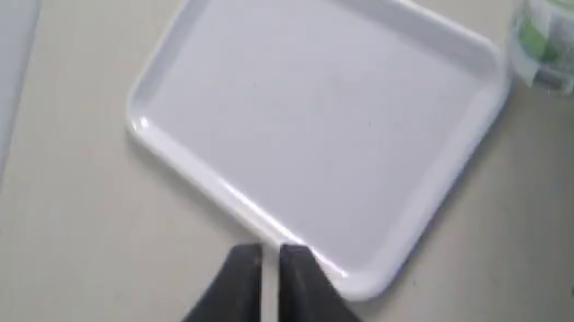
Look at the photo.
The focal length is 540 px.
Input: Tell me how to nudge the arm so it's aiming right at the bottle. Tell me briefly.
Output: 129 millimetres to the right and 44 millimetres up.
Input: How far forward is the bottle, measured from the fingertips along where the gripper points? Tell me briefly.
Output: About 140 millimetres along the axis.
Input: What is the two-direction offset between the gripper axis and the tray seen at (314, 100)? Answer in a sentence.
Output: Move the gripper 33 millimetres to the right and 41 millimetres down.
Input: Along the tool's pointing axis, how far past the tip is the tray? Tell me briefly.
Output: The tray is 288 millimetres ahead.
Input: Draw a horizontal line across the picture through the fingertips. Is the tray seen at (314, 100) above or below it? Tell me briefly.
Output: The tray seen at (314, 100) appears above the fingertips in the picture.
